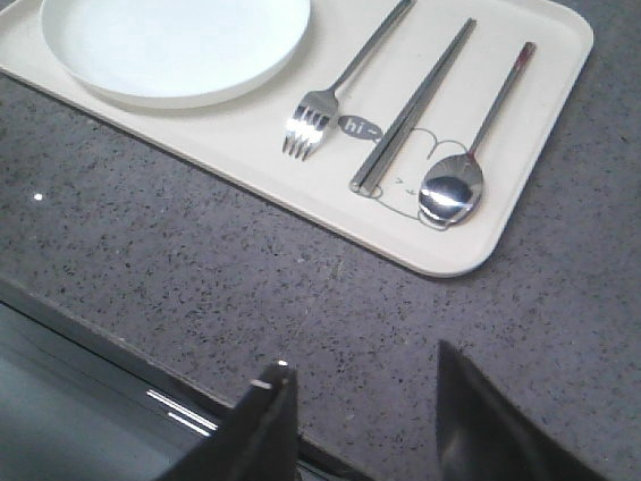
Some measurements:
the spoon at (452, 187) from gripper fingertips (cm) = 24.0
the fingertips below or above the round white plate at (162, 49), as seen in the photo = below
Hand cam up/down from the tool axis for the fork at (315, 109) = up
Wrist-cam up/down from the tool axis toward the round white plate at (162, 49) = up
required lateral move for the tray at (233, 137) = left
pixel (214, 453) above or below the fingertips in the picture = below
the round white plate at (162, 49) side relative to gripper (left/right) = left
